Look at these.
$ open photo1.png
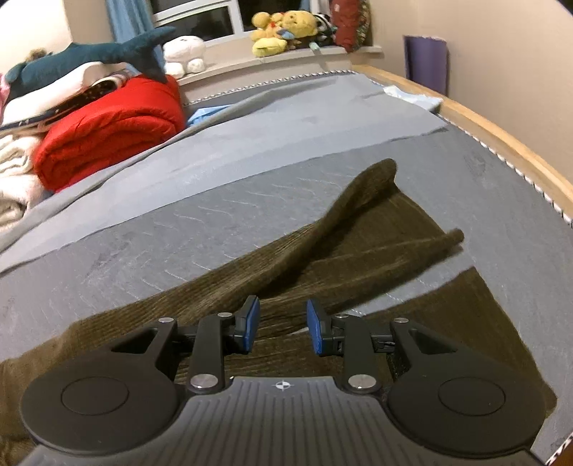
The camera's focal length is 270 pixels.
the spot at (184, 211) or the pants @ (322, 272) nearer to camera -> pants @ (322, 272)
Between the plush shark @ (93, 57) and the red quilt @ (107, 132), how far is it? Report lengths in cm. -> 36.9
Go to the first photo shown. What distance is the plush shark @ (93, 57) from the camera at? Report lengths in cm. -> 60.5
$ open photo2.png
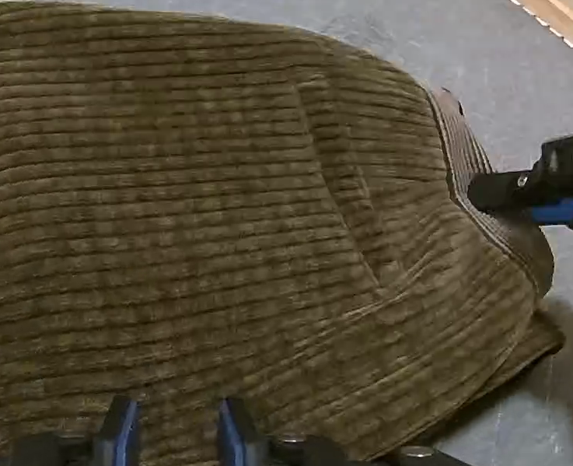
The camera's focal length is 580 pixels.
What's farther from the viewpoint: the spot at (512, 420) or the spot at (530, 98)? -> spot at (530, 98)
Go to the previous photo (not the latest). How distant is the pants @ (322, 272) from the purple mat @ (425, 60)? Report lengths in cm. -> 113.7
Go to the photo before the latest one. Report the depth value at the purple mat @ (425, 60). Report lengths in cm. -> 85.6
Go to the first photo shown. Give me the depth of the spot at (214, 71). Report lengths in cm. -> 105.1
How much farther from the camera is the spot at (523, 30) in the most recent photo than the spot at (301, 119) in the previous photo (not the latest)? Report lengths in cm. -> 11.1
